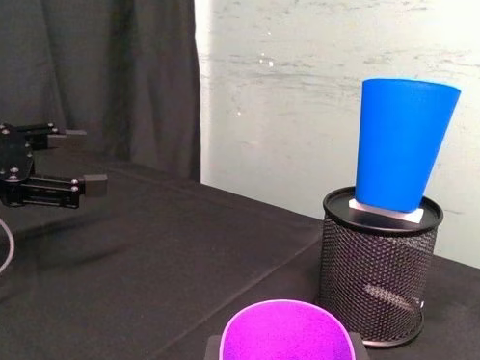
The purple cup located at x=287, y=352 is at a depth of 16.8cm.
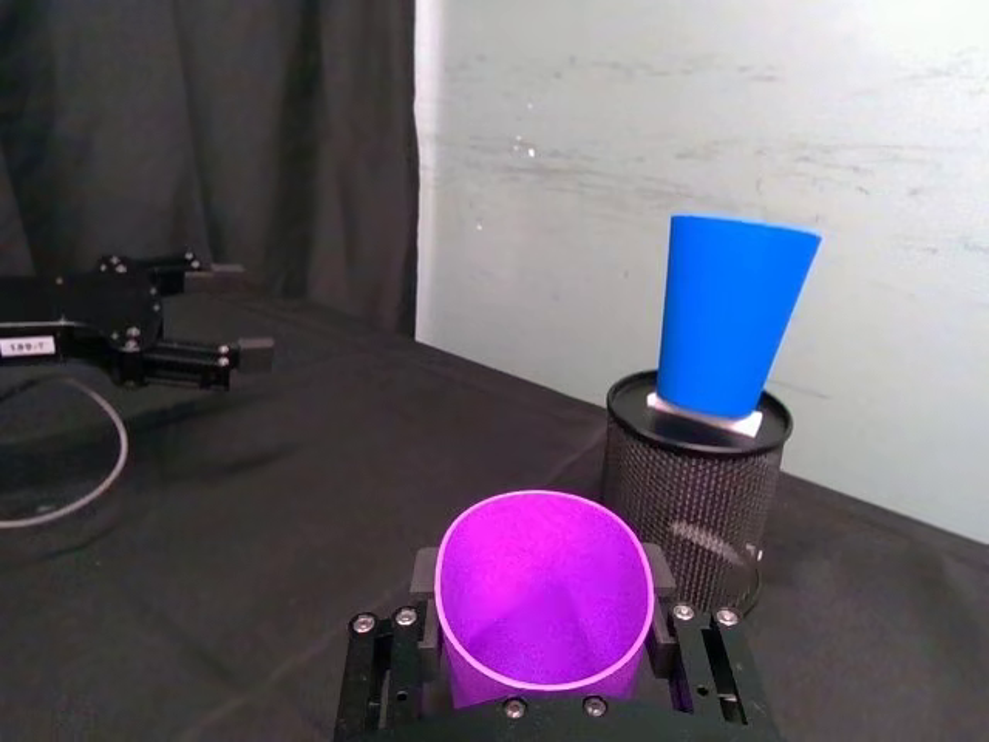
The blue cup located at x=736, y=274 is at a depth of 24.4cm.
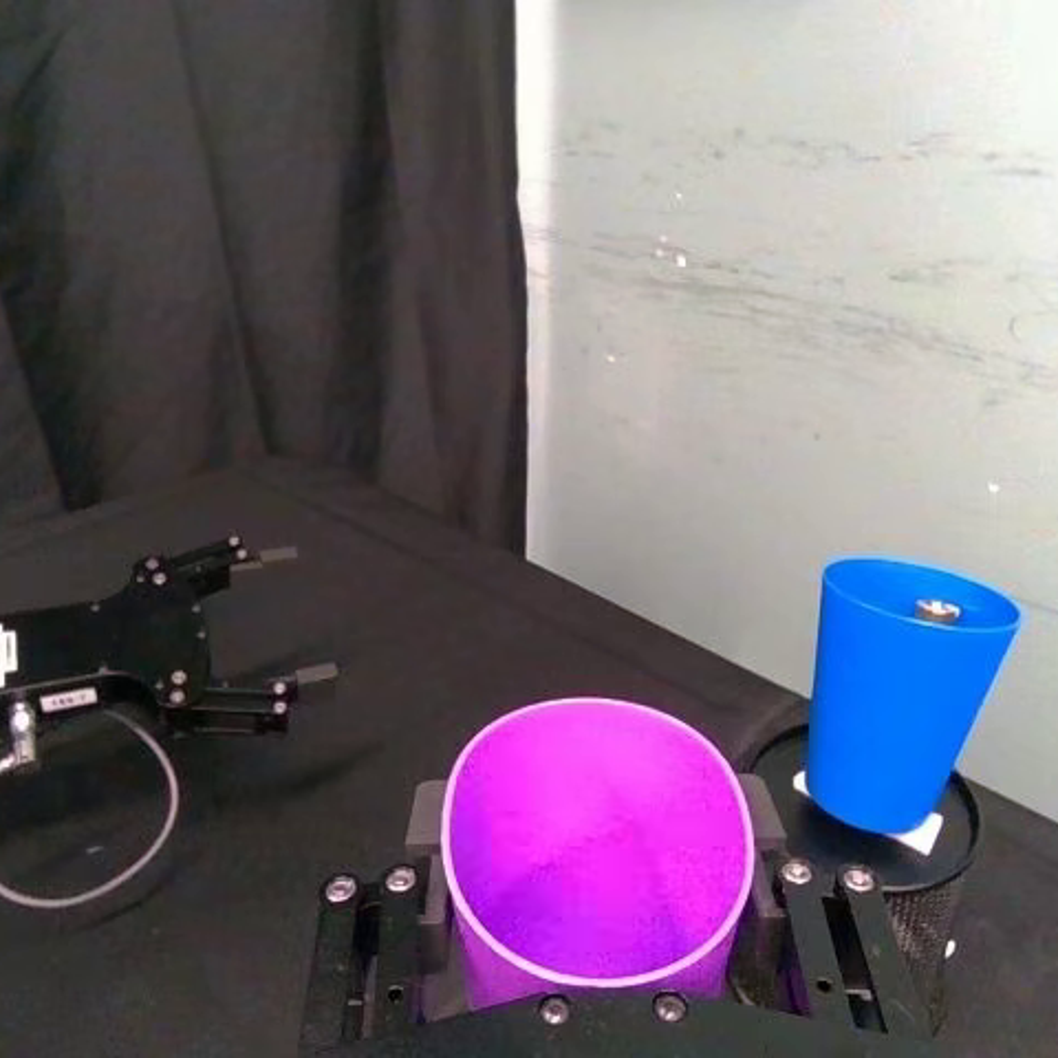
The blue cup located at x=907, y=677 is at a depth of 27.2cm.
